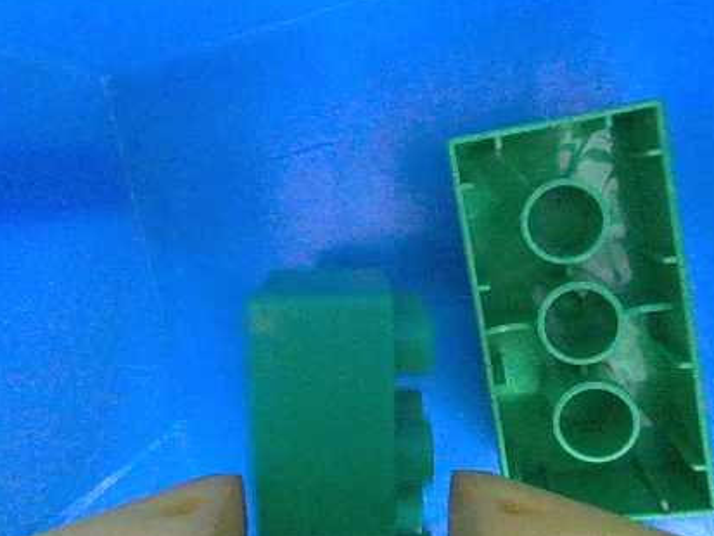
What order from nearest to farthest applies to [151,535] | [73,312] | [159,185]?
[151,535]
[73,312]
[159,185]

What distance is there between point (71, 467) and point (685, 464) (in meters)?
0.100

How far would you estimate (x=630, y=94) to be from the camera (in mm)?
119

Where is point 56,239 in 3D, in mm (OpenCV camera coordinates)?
(-52, -5, 114)

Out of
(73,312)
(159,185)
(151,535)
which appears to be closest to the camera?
(151,535)

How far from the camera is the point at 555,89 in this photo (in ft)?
0.395

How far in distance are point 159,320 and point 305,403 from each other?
6.8cm

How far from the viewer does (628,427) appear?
4.33 inches

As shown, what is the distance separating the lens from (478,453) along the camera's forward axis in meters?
0.133

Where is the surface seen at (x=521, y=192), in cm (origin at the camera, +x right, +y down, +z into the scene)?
(2.8, -1.3, 11.8)

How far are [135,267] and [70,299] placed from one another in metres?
0.022

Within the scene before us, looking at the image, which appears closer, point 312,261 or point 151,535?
point 151,535

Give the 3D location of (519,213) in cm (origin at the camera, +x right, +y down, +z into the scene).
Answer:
(2.8, -0.9, 11.8)

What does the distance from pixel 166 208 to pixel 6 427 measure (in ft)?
0.181

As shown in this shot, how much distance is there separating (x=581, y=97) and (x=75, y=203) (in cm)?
9.3

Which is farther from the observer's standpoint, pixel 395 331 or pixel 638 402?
pixel 638 402

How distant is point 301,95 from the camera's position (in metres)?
0.128

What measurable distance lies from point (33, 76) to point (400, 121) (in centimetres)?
6.6

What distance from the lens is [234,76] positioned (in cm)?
13.0

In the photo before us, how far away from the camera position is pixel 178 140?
0.134 metres

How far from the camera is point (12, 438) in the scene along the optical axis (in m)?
0.097

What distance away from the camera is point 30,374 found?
10.3 cm

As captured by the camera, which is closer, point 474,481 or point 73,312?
point 474,481
